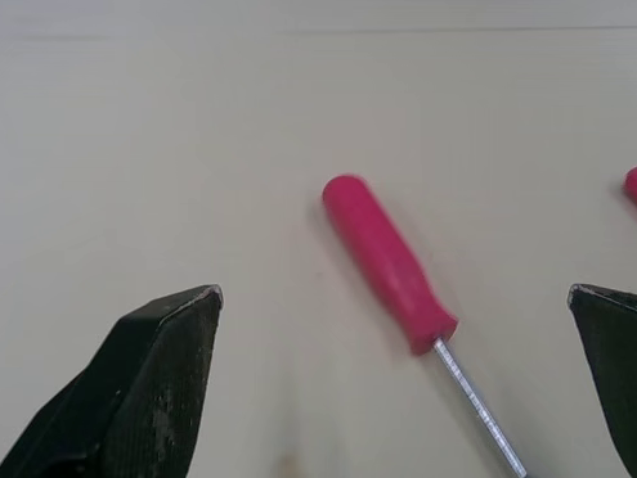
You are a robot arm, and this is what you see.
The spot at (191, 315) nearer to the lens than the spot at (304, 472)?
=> Yes
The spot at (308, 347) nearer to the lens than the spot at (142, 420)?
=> No
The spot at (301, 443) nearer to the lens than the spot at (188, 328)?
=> No
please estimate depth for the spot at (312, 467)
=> Roughly 16.4 centimetres
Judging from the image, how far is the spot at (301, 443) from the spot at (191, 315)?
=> Roughly 10.2 centimetres
